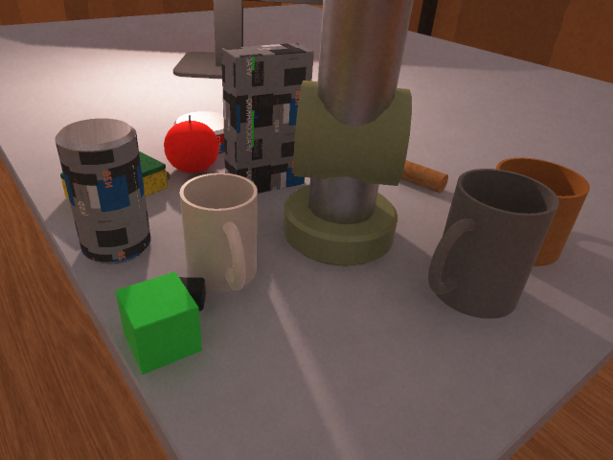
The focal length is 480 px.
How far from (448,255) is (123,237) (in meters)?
0.291

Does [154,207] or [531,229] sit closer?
[531,229]

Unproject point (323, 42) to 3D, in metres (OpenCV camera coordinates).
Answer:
(0.013, -0.150, 0.384)

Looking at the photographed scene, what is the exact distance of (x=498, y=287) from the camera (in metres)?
0.403

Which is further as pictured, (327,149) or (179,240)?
(179,240)

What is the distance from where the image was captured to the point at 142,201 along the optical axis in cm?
44.0

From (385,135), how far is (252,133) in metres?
0.179

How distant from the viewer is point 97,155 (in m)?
0.384

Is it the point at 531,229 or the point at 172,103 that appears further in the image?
the point at 172,103

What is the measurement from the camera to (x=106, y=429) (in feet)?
3.451

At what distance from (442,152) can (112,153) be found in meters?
0.488

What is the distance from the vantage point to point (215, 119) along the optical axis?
0.677m

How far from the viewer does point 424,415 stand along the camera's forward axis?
0.336m

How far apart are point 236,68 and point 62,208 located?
247 mm

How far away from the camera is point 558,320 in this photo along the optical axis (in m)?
0.427

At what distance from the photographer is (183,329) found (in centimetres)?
34.5

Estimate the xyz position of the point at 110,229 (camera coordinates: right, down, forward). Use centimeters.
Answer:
(-17.6, -0.1, 42.4)
